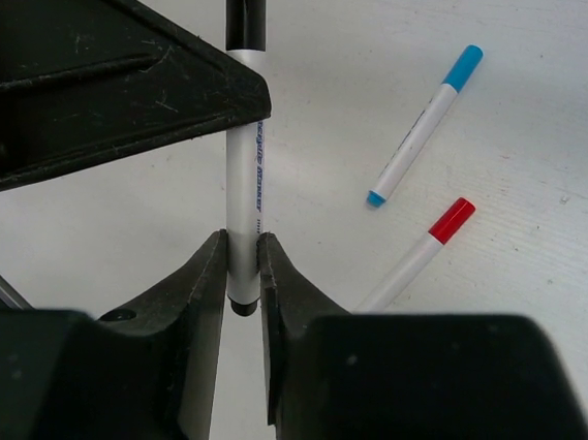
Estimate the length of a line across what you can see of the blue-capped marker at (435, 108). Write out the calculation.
Physical size ≈ 12.4 cm
Opposite edges: (372, 204), (477, 46)
Size in pixels = √((477 - 372)² + (204 - 46)²) = 190 px
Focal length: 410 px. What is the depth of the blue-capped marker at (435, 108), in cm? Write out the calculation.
Depth = focal length × physical size / size in pixels = 410 × 12.4 / 190 = 26.8 cm
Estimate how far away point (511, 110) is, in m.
0.254
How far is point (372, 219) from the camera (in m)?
0.281
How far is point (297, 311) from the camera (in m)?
0.079
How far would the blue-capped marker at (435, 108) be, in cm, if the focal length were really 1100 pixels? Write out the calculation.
Depth = focal length × physical size / size in pixels = 1100 × 12.4 / 190 = 71.8 cm
